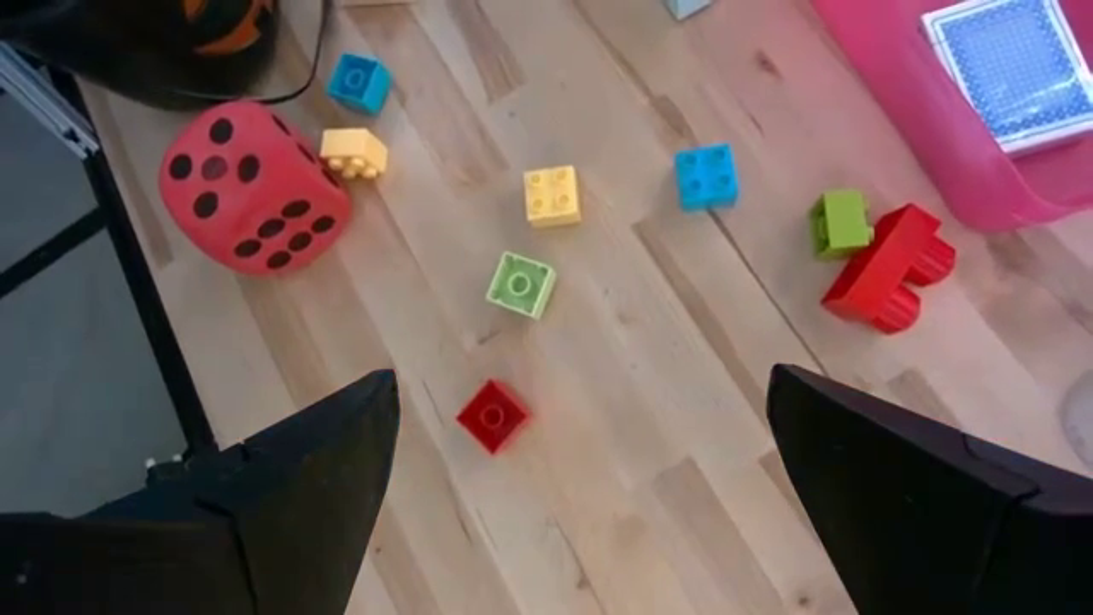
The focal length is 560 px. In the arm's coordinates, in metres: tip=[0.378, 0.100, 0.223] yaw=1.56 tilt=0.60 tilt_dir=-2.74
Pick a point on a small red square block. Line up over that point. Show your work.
Small red square block: at (496, 412)
Spot straight below the gripper: (666, 402)
Error right in the picture ≈ -0.096 m
Error up in the picture ≈ -0.006 m
Picture right, in the arm's axes = (cos(yaw), sin(yaw)) = (cos(1.56), sin(1.56)) = (0.011, 1.000)
Picture up, in the arm's axes = (-sin(yaw), cos(yaw)) = (-1.000, 0.011)
Move = error right × picture right + error up × picture up = -0.096 × (0.011, 1.000) + (-0.006) × (-1.000, 0.011) = (0.005, -0.096) m
New position = tip + move = (0.378, 0.100) + (0.005, -0.096) = (0.383, 0.004) m
Length of the move = √(0.005² + (-0.096)²) = 0.096 m
Lined up to begin with (within 0.02 m)? 0.096 ≥ 0.02, so no
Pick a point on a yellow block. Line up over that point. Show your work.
Yellow block: at (552, 195)
Spot straight below the gripper: (666, 402)
Error right in the picture ≈ -0.062 m
Error up in the picture ≈ 0.125 m
Picture right, in the arm's axes = (cos(yaw), sin(yaw)) = (cos(1.56), sin(1.56)) = (0.011, 1.000)
Picture up, in the arm's axes = (-sin(yaw), cos(yaw)) = (-1.000, 0.011)
Move = error right × picture right + error up × picture up = -0.062 × (0.011, 1.000) + 0.125 × (-1.000, 0.011) = (-0.126, -0.061) m
New position = tip + move = (0.378, 0.100) + (-0.126, -0.061) = (0.252, 0.039) m
Length of the move = √((-0.126)² + (-0.061)²) = 0.140 m
Lined up to begin with (within 0.02 m)? 0.140 ≥ 0.02, so no
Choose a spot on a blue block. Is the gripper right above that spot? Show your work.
Blue block: at (359, 87)
Spot straight below the gripper: (666, 402)
Error right in the picture ≈ -0.199 m
Error up in the picture ≈ 0.215 m
Picture right, in the arm's axes = (cos(yaw), sin(yaw)) = (cos(1.56), sin(1.56)) = (0.011, 1.000)
Picture up, in the arm's axes = (-sin(yaw), cos(yaw)) = (-1.000, 0.011)
Move = error right × picture right + error up × picture up = -0.199 × (0.011, 1.000) + 0.215 × (-1.000, 0.011) = (-0.217, -0.197) m
New position = tip + move = (0.378, 0.100) + (-0.217, -0.197) = (0.161, -0.097) m
Length of the move = √((-0.217)² + (-0.197)²) = 0.293 m
Lined up (within 0.02 m)? 0.293 ≥ 0.02, so no
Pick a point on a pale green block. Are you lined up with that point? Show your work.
Pale green block: at (521, 287)
Spot straight below the gripper: (666, 402)
Error right in the picture ≈ -0.083 m
Error up in the picture ≈ 0.069 m
Picture right, in the arm's axes = (cos(yaw), sin(yaw)) = (cos(1.56), sin(1.56)) = (0.011, 1.000)
Picture up, in the arm's axes = (-sin(yaw), cos(yaw)) = (-1.000, 0.011)
Move = error right × picture right + error up × picture up = -0.083 × (0.011, 1.000) + 0.069 × (-1.000, 0.011) = (-0.070, -0.082) m
New position = tip + move = (0.378, 0.100) + (-0.070, -0.082) = (0.308, 0.018) m
Length of the move = √((-0.070)² + (-0.082)²) = 0.108 m
Lined up (within 0.02 m)? 0.108 ≥ 0.02, so no
